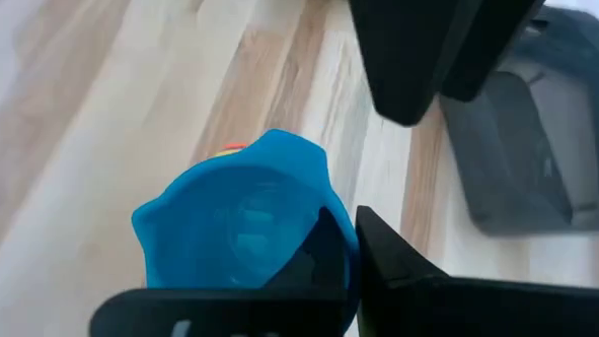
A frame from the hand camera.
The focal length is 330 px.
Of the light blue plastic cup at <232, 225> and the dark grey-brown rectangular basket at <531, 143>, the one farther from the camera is the dark grey-brown rectangular basket.
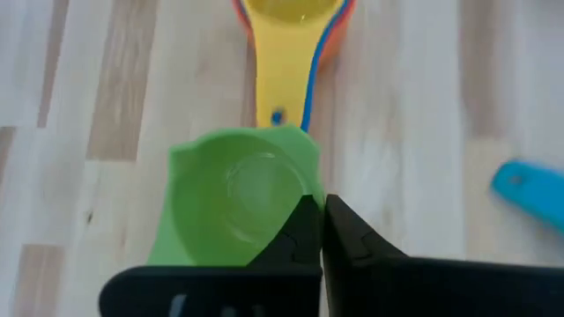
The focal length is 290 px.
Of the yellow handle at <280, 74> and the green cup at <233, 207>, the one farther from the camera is the yellow handle.
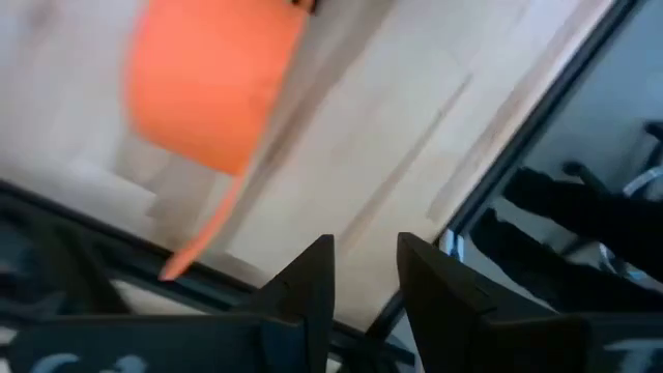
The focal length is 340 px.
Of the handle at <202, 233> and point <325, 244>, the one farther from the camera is the handle at <202, 233>.
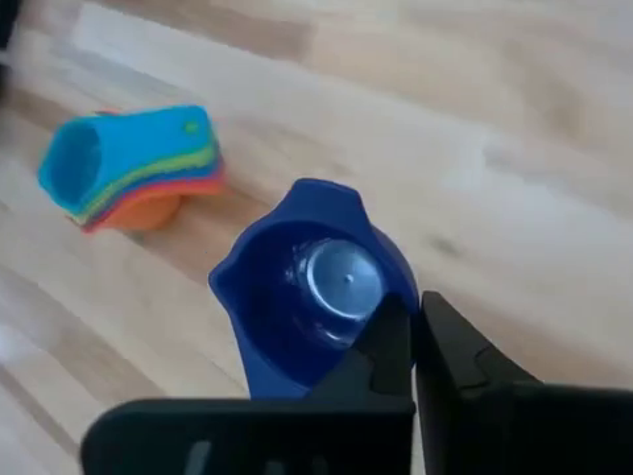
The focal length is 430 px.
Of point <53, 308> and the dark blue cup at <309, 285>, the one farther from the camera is point <53, 308>.
